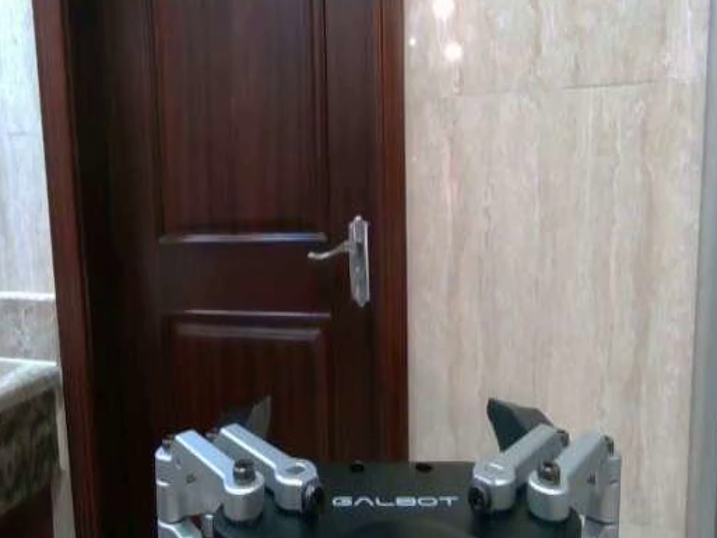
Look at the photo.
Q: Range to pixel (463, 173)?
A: 80.5 centimeters
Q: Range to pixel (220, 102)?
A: 100.0 centimeters
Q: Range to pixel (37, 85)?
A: 99.4 centimeters
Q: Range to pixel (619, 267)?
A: 76.3 centimeters
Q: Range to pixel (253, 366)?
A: 104.6 centimeters
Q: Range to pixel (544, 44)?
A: 75.5 centimeters
